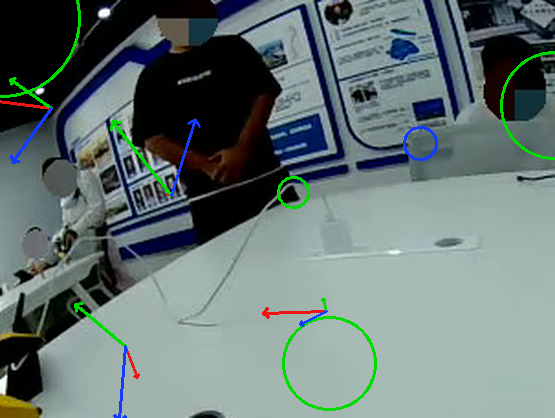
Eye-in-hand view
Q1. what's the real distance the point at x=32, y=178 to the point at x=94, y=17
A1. 189 cm

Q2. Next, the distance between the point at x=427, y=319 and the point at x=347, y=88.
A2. 216 cm

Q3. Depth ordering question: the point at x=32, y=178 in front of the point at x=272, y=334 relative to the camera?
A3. no

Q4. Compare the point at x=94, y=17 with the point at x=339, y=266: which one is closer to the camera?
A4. the point at x=339, y=266

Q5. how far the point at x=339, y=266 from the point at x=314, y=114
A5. 204 cm

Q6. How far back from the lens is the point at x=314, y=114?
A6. 245 cm

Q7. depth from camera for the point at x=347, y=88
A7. 228 cm

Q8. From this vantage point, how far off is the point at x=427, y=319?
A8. 32 cm

